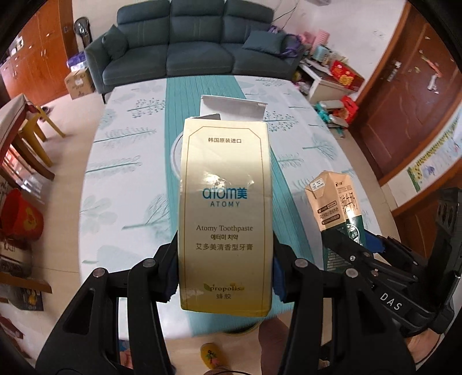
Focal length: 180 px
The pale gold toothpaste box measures 2 inches across.
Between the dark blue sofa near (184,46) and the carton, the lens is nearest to the carton.
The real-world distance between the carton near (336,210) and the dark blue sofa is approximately 84 inches.
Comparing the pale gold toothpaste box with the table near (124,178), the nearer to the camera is the pale gold toothpaste box.
